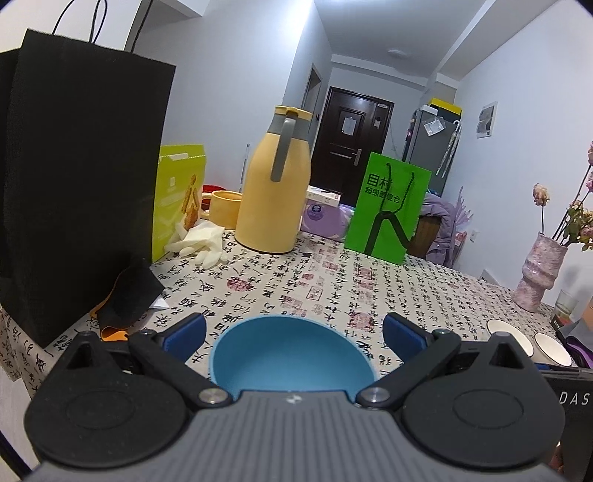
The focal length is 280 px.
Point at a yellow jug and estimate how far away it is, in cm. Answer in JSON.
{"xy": [278, 173], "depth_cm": 52.8}
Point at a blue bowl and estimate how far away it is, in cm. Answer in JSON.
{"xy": [272, 352], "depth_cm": 29.1}
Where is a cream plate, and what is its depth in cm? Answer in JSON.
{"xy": [495, 325], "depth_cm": 41.0}
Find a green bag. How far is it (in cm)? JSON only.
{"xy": [384, 221], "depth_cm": 72.7}
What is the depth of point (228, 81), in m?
2.695
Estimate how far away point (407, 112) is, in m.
4.292
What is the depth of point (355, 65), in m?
4.067
